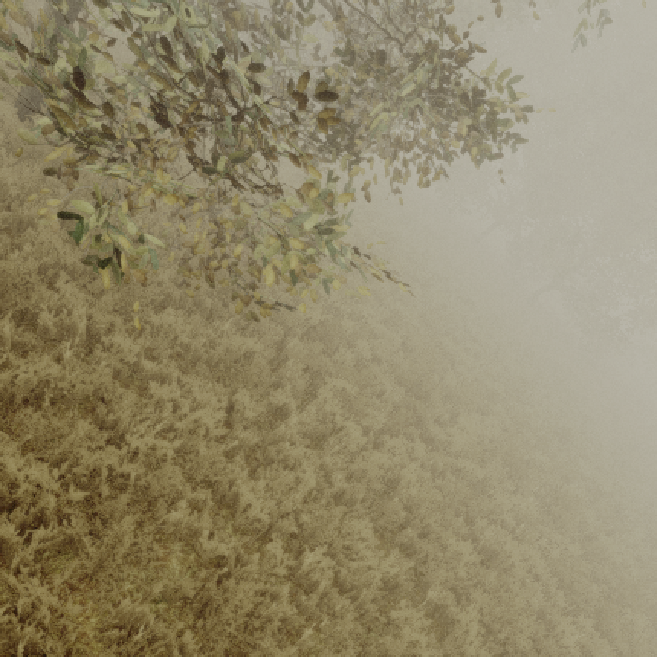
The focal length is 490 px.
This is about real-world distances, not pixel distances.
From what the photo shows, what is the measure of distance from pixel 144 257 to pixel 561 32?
26589 millimetres

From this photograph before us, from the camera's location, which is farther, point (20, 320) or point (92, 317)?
point (92, 317)

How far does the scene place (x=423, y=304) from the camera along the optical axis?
619 inches

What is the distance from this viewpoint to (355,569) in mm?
5512

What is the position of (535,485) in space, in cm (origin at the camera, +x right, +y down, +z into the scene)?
(455, 346, 1021)

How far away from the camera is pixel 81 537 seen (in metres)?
3.89

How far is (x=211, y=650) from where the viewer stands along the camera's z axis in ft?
13.1

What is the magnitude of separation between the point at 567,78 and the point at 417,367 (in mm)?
25561

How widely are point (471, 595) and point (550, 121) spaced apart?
25.0 metres

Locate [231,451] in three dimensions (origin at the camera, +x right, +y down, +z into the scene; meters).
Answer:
(-1.19, 1.54, 5.97)

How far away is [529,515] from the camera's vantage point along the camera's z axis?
8.55 metres

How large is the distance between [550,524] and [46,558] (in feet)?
28.6

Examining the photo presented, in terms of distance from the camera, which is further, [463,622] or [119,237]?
[463,622]

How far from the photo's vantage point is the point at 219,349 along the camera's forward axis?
6.96m

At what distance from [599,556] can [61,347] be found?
34.0ft

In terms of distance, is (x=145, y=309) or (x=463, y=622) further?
(x=145, y=309)

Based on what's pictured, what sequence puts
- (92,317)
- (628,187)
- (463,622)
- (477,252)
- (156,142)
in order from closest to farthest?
(156,142), (463,622), (92,317), (628,187), (477,252)

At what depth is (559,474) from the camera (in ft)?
37.4

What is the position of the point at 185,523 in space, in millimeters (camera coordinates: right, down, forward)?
(-1372, 1896, 4614)

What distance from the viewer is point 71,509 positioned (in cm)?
394

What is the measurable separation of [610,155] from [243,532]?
24946 mm

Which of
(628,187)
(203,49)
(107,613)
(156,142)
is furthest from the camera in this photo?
(628,187)

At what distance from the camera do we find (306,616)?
4649 mm
